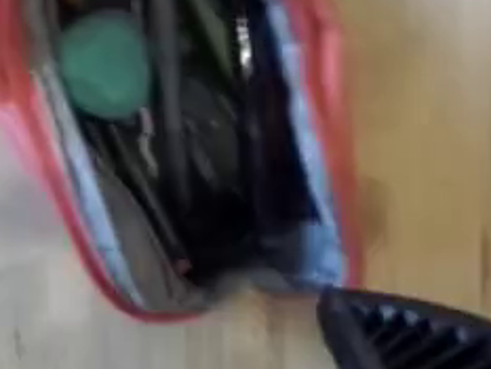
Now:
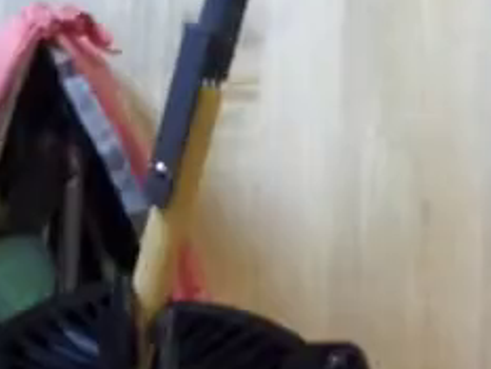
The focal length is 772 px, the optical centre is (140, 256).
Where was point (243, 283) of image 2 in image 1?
[381, 17]
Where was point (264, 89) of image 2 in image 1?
out of view
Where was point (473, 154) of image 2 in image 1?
out of view
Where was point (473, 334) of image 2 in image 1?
out of view
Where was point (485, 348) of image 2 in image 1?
out of view
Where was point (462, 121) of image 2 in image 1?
out of view
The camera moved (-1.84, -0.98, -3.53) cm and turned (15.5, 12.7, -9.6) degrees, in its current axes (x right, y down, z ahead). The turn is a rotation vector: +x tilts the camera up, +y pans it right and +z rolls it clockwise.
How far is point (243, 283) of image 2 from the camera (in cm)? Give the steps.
Match in image 1: (381, 17)
Lens distortion: small
Without the rotation = (381, 17) rotated by (-15.5, -12.7, 9.6) degrees = (213, 264)
Parallax in x = 213 - 243 = -30 px
Pixels from centre = 213 - 140 = 73 px
Depth = (focal length * move right - pixels from centre * move ahead) / parallax = (772 * (-1.84) - 73 * (-3.53)) / (-30) = (-1420.48 - (-257.69)) / (-30) = -1162.79 / (-30) = 38.8 cm
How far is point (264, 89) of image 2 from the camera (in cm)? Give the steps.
Match in image 1: out of view, so can't triangulate
Estimated depth ~ 41.2 cm
